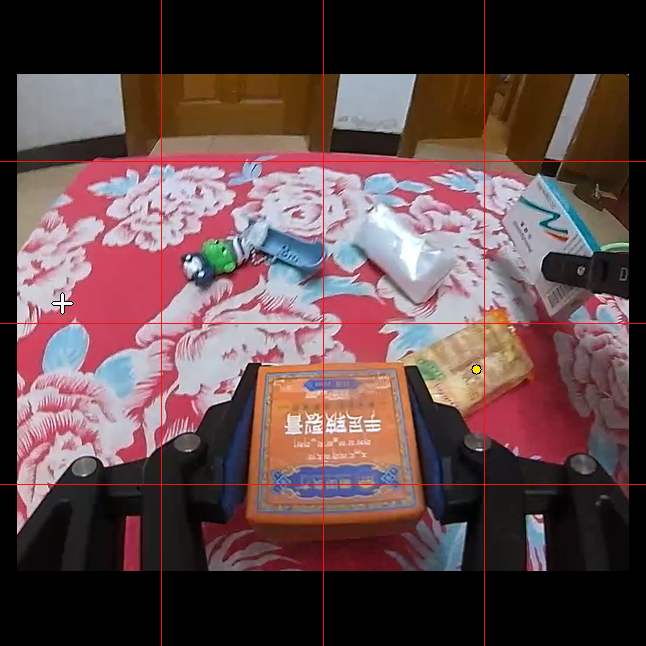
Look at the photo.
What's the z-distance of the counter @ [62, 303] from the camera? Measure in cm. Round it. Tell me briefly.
Approximately 19 cm.
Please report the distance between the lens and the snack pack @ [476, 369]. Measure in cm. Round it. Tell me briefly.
About 17 cm from the camera.
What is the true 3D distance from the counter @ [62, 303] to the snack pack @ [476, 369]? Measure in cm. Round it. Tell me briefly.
roughly 25 cm
